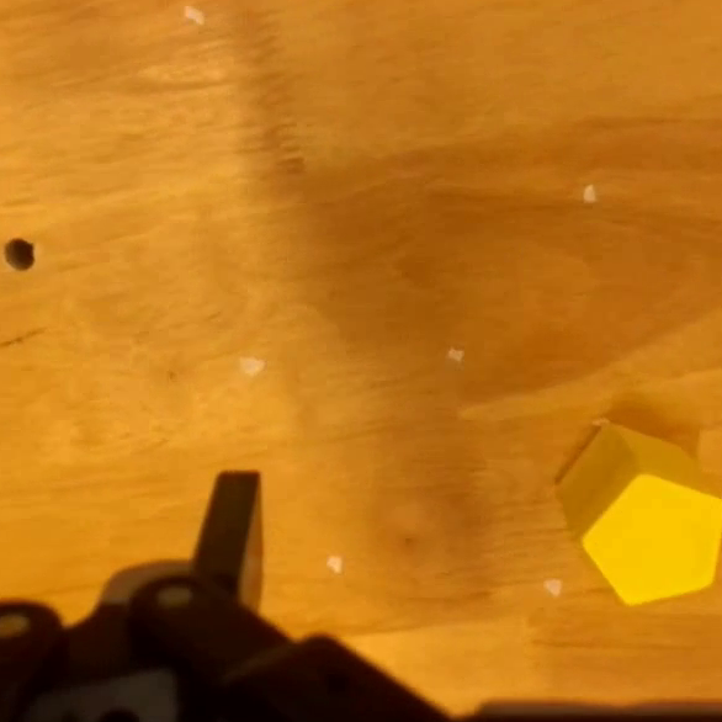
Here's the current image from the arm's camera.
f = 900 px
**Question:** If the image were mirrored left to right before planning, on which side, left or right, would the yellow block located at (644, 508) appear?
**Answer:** left

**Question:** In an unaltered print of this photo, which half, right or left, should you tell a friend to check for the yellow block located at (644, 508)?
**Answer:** right

